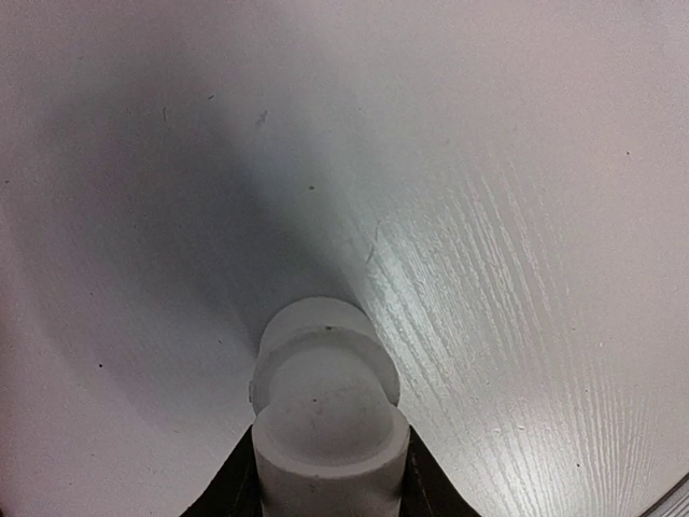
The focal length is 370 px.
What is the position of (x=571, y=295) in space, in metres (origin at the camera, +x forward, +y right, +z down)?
(0.118, 0.089, 0.017)

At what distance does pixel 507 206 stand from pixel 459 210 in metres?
0.02

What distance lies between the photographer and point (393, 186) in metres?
0.10

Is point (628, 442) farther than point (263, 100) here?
Yes

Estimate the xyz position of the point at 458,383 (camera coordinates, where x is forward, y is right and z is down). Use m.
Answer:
(0.122, 0.044, 0.048)

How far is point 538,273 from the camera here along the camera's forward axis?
11.5 cm

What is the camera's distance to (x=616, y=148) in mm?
107

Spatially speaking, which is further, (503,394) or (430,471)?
(503,394)

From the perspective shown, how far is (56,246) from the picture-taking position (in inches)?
3.89

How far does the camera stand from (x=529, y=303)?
11.7 centimetres

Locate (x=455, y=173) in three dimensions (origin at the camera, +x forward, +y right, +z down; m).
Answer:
(0.105, 0.036, -0.023)

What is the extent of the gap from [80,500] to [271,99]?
205 millimetres

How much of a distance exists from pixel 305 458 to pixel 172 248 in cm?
7.2

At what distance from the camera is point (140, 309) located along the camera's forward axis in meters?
0.11

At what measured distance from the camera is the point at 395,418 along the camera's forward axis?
71mm

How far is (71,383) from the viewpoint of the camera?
11.0cm

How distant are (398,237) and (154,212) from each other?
7.3cm

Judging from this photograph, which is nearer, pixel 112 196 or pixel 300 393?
pixel 300 393

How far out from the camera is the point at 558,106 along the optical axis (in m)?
0.10

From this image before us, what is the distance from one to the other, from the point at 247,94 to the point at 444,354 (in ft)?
0.34

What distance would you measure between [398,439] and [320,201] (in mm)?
66

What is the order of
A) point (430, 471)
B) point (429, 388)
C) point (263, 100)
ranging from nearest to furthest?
point (430, 471) < point (263, 100) < point (429, 388)

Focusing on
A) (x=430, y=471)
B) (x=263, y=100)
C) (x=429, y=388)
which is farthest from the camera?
(x=429, y=388)
